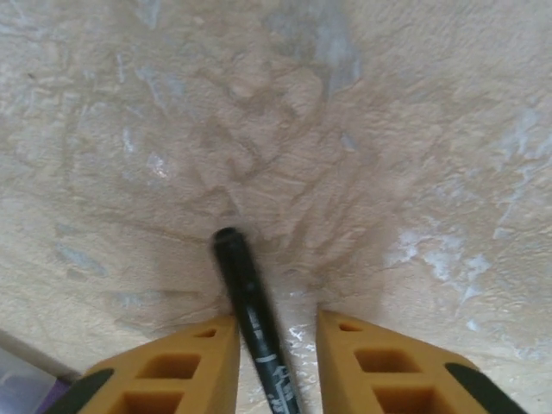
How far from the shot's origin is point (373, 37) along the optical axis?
62 mm

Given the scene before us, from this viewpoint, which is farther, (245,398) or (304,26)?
(245,398)

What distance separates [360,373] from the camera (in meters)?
0.061

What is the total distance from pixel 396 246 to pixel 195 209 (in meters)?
0.049

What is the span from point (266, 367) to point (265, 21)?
0.081m

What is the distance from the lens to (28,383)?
0.096 metres

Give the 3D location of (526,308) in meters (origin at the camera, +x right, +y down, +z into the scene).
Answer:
(0.068, 0.028, 0.089)

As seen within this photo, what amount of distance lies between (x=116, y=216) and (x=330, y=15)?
0.062 m

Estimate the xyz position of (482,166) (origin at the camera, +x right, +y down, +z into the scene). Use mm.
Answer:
(46, -8, 72)

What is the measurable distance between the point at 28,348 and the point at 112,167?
0.065m

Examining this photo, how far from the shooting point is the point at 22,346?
96 millimetres

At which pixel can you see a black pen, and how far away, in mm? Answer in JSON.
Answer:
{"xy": [252, 315], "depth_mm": 82}

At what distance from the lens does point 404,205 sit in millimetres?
76

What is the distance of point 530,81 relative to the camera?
65 millimetres

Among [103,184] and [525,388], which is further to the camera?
[525,388]

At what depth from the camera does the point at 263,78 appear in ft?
0.214

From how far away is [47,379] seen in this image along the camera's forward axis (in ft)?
0.321
